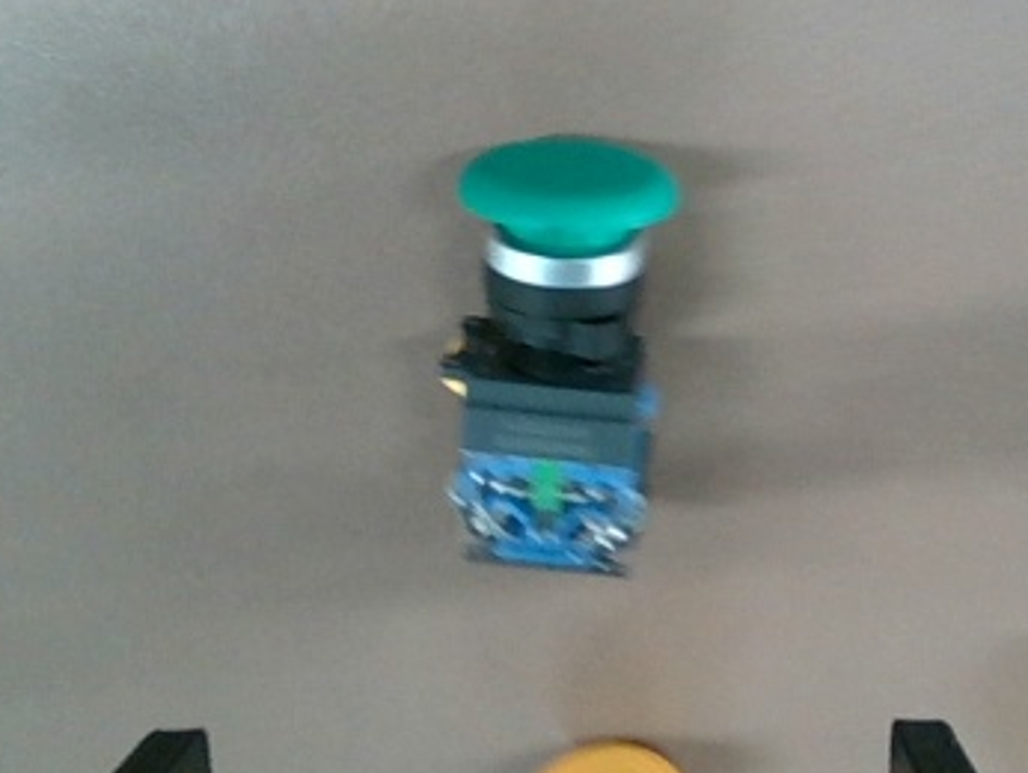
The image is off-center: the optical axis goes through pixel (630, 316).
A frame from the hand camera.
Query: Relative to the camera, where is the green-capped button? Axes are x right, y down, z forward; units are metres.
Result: -0.011, -0.021, 0.200
